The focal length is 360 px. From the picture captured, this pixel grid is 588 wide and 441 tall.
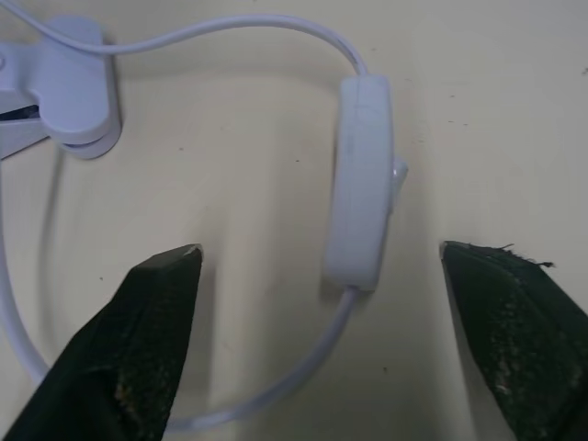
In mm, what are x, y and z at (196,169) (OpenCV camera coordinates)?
(-35, -19, 130)

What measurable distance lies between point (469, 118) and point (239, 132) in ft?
0.26

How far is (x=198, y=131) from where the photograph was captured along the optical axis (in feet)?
0.44

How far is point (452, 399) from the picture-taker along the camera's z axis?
0.09 meters

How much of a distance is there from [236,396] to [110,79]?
128mm

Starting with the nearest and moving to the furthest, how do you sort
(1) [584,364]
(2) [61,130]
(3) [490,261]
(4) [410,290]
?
(1) [584,364] < (3) [490,261] < (4) [410,290] < (2) [61,130]

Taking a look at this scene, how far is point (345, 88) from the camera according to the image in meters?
0.10

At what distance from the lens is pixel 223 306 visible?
0.11 metres

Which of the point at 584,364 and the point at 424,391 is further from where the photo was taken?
the point at 424,391

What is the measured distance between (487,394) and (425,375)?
0.01 meters

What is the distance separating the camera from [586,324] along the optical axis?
0.06m

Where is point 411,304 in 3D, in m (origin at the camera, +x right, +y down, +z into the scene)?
(0.032, 0.023, 0.100)

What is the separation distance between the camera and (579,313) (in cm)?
6.3

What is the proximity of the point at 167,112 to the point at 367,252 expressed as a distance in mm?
100

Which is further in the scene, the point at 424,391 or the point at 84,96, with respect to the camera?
the point at 84,96

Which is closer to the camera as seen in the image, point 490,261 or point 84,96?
point 490,261

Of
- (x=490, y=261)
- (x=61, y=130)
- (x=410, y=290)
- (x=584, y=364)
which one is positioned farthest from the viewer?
(x=61, y=130)

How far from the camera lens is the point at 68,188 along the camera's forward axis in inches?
5.43

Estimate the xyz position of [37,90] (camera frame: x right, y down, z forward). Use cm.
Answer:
(-9.6, -4.9, 13.4)

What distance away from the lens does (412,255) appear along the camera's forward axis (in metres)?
0.10

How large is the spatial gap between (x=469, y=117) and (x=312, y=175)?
55mm

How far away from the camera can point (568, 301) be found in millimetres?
65
